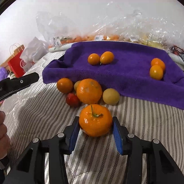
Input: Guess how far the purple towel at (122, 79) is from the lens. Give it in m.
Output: 0.136 metres
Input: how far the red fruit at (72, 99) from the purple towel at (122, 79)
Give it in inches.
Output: 3.5 inches
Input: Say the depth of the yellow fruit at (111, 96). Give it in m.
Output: 0.131 metres
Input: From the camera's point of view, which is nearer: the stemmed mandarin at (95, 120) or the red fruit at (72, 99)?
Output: The stemmed mandarin
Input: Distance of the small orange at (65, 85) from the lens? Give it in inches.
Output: 6.3 inches
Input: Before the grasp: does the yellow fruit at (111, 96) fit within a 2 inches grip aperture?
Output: Yes
